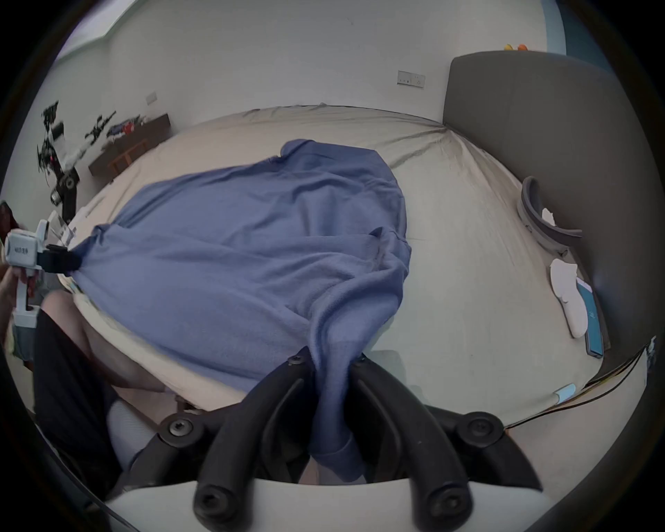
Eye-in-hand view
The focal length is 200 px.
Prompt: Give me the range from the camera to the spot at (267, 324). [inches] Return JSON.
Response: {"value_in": 5.5}

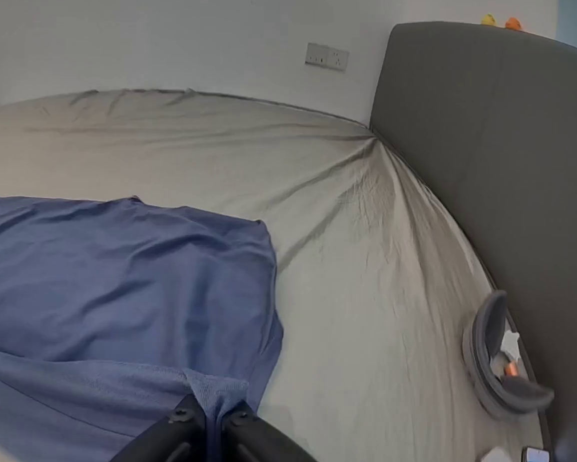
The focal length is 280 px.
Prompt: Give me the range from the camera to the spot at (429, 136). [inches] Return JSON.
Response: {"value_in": 29.9}

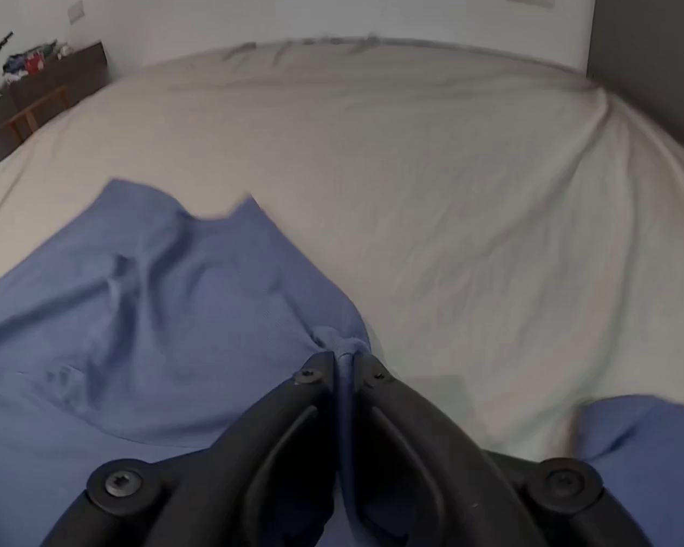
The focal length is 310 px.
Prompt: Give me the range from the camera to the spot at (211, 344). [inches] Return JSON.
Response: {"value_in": 7.0}

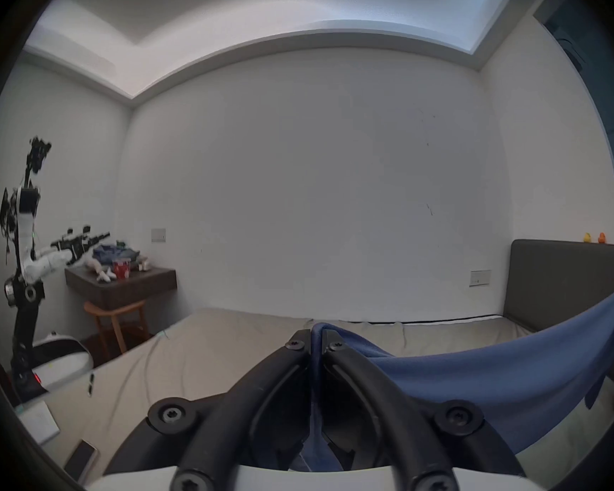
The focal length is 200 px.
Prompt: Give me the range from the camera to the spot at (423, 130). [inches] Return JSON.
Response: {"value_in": 36.3}

